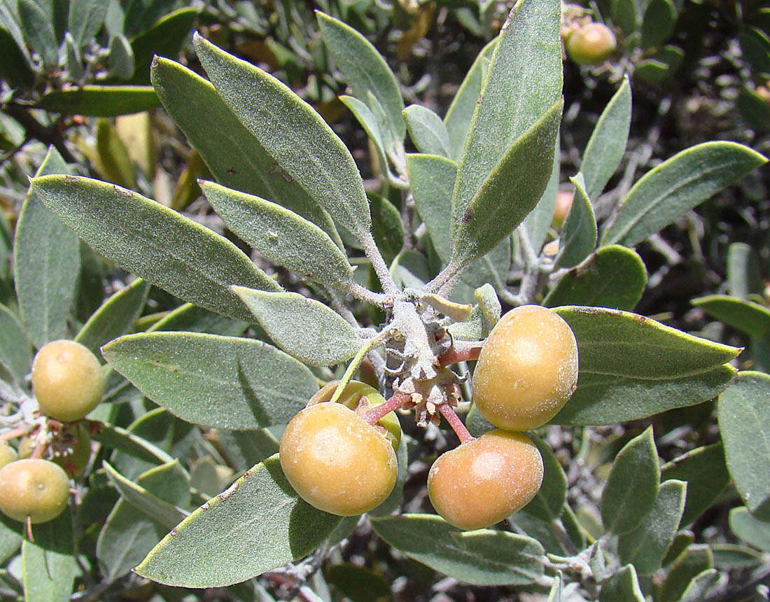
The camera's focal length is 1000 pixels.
[INFO] measured distance the fruit cluster near 465,472 to the ripe yellow fruit near 525,369 (mm): 12
[INFO] distance camera to the red stem near 386,408 (mm): 99
[INFO] the fruit cluster near 465,472 depth estimate (mm): 93
[INFO] depth at the green-gray leaf near 154,242 (mm): 102
[INFO] depth of the surface at 351,460 (mm): 90
[INFO] the red stem near 386,408 ↔ the green-gray leaf near 154,242 distance (mm): 29
